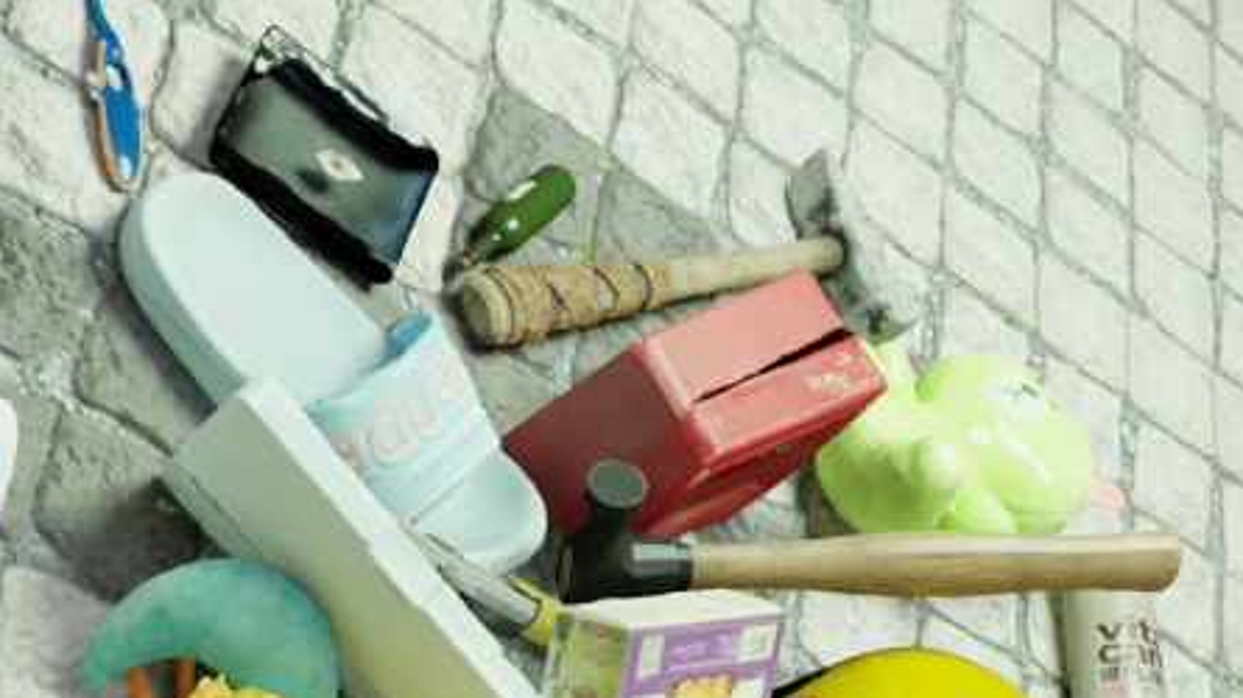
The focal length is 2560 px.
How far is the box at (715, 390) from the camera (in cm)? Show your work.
Edge pixels: (550, 518), (846, 321)
Physical size ≈ 17.7 cm
Apparent size = √((846 - 550)² + (518 - 321)²) = 356 px
Depth = focal length × physical size / apparent size = 2560 × 17.7 / 356 = 127.3 cm
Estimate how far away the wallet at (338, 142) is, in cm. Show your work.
Edge pixels: (234, 89), (412, 230)
Physical size ≈ 11.2 cm
Apparent size = √((412 - 234)² + (230 - 89)²) = 227 px
Depth = focal length × physical size / apparent size = 2560 × 11.2 / 227 = 126.3 cm
